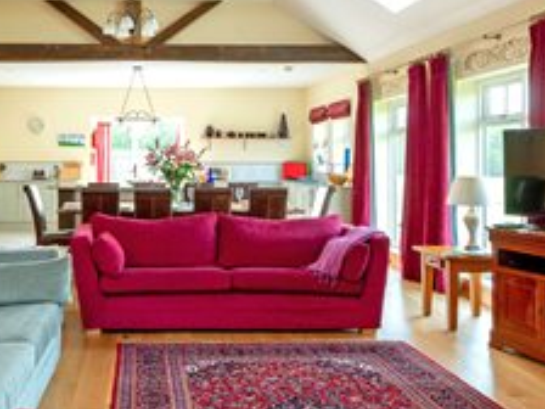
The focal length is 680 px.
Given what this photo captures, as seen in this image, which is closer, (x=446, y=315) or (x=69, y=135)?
(x=446, y=315)

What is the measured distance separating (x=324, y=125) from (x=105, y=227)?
249 inches

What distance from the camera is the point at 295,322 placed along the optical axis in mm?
4990

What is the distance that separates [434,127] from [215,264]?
2747 millimetres

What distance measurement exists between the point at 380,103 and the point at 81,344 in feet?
17.5

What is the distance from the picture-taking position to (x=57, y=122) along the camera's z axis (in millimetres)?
11307

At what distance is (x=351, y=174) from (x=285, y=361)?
5537 millimetres

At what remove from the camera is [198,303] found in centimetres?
486

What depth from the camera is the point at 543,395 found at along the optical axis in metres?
3.99

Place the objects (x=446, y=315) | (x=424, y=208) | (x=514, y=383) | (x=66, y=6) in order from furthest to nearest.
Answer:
(x=66, y=6)
(x=424, y=208)
(x=446, y=315)
(x=514, y=383)

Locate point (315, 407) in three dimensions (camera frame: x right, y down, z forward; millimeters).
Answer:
(182, 995, 3520)

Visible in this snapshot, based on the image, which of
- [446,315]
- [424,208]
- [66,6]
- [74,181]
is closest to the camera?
[446,315]

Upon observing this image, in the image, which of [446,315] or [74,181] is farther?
[74,181]

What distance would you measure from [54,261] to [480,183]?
130 inches

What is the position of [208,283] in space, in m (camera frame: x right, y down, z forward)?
(-0.48, 0.55, 4.85)

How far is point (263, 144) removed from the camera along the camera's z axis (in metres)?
12.0

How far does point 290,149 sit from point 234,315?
733cm

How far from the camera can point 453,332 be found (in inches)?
207

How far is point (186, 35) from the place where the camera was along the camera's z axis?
9.13 metres

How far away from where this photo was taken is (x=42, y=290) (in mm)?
3761

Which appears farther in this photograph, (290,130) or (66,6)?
(290,130)

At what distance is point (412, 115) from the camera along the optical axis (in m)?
7.24

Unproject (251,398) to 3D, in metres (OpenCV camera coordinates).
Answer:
(-0.13, 0.98, 3.58)
